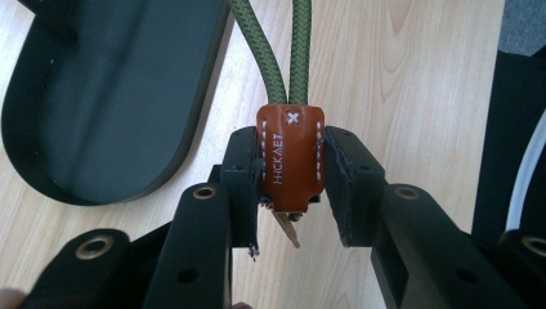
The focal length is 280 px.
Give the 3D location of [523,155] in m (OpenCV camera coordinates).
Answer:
(0.307, 0.000, 0.341)

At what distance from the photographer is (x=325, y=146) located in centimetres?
10.6

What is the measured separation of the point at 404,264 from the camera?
0.06 m

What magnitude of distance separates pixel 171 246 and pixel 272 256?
203 millimetres

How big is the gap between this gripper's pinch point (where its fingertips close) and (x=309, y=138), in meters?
0.01

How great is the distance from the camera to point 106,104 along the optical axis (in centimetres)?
26.2

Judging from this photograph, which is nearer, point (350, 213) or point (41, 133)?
point (350, 213)

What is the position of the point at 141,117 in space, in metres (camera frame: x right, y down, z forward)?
(-0.124, -0.035, 0.260)

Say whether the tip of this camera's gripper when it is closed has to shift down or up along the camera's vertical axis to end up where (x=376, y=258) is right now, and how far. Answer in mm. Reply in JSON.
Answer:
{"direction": "down", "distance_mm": 34}

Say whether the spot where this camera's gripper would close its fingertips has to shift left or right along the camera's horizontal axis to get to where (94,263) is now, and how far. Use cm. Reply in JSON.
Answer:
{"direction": "left", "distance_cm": 4.0}

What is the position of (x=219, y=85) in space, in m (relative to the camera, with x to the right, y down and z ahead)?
(-0.051, -0.066, 0.266)

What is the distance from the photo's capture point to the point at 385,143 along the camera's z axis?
261 mm

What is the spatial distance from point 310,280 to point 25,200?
266 millimetres

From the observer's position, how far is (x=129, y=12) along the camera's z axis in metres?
0.27

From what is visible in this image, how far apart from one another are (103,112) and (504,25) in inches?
49.56

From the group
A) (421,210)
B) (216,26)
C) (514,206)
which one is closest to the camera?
(421,210)

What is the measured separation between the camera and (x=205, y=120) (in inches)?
10.29

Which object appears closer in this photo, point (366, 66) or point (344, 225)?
point (344, 225)

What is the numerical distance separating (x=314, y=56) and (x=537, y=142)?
11.53 inches

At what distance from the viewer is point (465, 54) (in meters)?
0.27

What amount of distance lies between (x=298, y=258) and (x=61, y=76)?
11.00 inches

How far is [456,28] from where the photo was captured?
10.88 inches

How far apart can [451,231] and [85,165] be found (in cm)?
28.6

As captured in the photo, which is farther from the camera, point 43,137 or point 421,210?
point 43,137

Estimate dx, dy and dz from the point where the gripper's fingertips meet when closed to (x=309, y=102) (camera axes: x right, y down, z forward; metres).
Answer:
(0.030, -0.045, 0.157)

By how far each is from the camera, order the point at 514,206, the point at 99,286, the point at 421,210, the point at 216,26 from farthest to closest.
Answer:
the point at 514,206 → the point at 216,26 → the point at 421,210 → the point at 99,286

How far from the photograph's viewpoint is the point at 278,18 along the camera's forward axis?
10.86 inches
